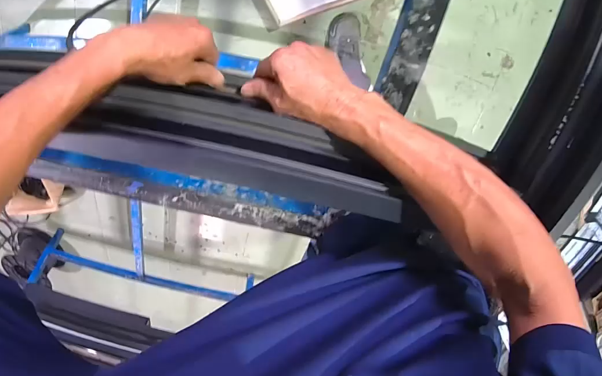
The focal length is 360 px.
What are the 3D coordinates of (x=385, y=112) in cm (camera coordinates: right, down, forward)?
(7.7, -6.8, 31.2)

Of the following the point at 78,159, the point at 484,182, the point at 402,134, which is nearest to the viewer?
the point at 484,182

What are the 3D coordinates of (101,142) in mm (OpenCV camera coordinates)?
(-178, -44, 285)

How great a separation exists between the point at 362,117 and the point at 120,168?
37.2 centimetres

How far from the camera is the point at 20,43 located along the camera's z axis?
89.3 centimetres

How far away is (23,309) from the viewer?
0.595 feet

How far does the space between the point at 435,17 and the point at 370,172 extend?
20.0 cm

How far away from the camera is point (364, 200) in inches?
12.94

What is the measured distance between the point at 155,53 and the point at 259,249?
155.3 centimetres

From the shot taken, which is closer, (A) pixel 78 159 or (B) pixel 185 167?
(B) pixel 185 167

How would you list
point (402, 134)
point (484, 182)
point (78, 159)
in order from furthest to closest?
1. point (78, 159)
2. point (402, 134)
3. point (484, 182)

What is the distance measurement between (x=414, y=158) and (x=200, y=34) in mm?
236

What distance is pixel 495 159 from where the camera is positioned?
1.462ft

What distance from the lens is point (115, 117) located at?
0.300 meters

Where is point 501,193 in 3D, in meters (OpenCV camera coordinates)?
(0.159, 0.002, 0.251)

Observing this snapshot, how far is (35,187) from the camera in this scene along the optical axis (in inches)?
52.70

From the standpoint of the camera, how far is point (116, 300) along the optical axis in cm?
209.1

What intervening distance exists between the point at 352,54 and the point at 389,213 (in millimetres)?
882

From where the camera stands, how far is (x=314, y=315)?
253 mm

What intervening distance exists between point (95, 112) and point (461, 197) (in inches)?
13.23

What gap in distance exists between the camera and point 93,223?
65.63 inches
